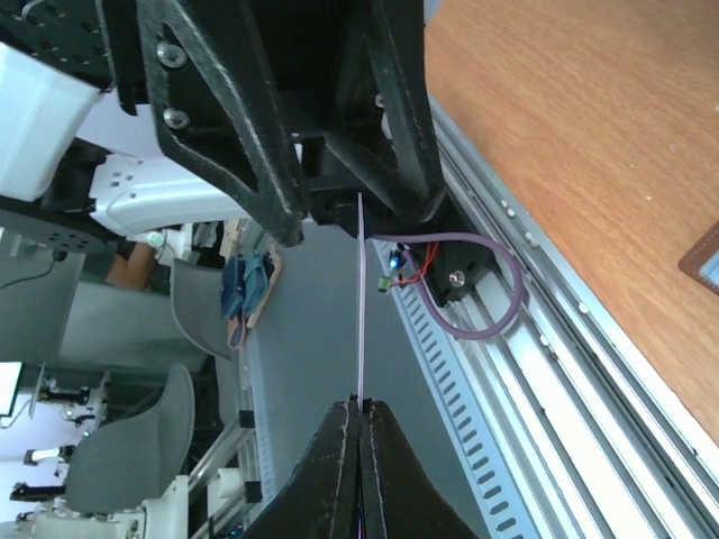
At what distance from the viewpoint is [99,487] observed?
132.5cm

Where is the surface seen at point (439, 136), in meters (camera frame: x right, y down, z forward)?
(0.091, -0.142, 0.482)

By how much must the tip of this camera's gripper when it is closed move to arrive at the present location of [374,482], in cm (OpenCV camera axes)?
(0.2, -0.3, -3.3)

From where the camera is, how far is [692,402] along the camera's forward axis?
24.0 cm

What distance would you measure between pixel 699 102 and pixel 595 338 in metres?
0.159

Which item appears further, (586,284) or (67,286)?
(67,286)

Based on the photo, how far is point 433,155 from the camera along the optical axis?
114 millimetres

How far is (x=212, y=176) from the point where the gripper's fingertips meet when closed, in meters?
0.085

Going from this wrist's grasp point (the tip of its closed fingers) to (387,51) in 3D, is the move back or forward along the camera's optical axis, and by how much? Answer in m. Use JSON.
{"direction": "forward", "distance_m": 0.024}

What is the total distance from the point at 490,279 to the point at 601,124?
14.4cm

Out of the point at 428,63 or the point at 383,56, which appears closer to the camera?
the point at 383,56

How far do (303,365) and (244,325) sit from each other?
0.764 feet

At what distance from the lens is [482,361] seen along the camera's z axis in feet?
1.196

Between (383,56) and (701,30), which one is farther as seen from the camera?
(701,30)

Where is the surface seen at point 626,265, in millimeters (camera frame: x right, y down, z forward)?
(176, 0, 285)

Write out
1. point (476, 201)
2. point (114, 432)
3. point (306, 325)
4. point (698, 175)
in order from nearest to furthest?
point (698, 175)
point (476, 201)
point (306, 325)
point (114, 432)

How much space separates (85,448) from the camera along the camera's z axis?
145.2cm

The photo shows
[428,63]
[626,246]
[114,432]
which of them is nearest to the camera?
[626,246]

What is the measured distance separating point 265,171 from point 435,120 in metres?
0.427

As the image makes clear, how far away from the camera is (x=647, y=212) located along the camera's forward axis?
0.281m

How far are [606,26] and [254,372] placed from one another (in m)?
0.676

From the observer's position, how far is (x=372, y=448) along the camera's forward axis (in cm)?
7.0

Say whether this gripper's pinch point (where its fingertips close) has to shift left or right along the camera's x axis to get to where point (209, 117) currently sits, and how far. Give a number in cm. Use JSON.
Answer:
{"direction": "left", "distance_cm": 4.7}

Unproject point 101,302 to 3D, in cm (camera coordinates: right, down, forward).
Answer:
(-184.4, 26.4, 317.5)

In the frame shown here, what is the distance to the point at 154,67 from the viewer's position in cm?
12.6

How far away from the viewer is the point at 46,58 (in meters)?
0.225

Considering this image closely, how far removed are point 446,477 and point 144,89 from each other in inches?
14.03
